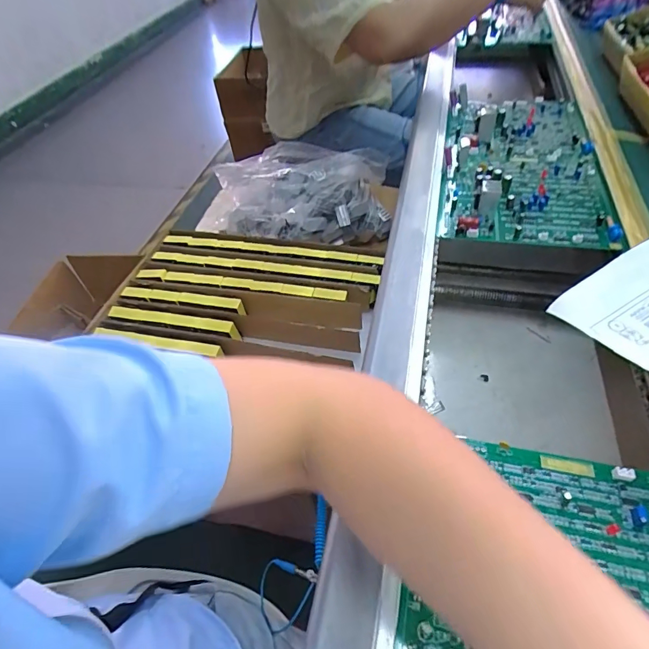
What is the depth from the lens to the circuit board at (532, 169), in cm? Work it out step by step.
Edges: (438, 230), (622, 230)
Physical size across the line of sight ≈ 24.1 cm
Apparent size = 622 − 438 = 184 px
Focal length ≈ 420 px
Distance = focal length × physical size / apparent size = 420 × 24.1 / 184 = 55.0 cm
